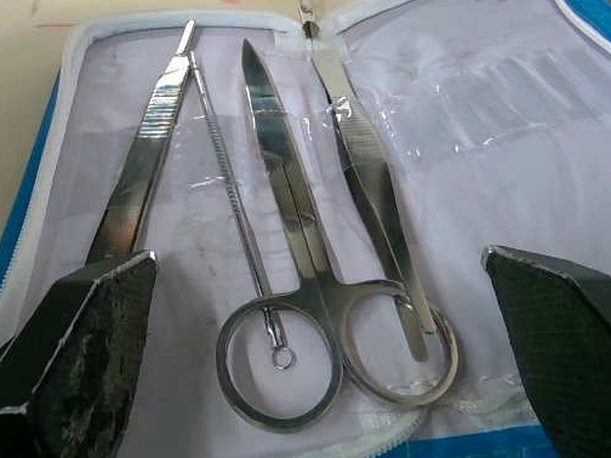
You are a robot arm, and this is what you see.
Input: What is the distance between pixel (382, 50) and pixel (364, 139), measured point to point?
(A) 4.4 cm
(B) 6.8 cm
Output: A
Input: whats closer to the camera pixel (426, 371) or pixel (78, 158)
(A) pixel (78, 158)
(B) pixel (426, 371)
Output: B
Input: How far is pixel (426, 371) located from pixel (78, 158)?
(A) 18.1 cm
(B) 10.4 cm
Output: B
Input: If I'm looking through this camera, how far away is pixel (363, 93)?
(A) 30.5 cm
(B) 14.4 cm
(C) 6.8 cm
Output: B
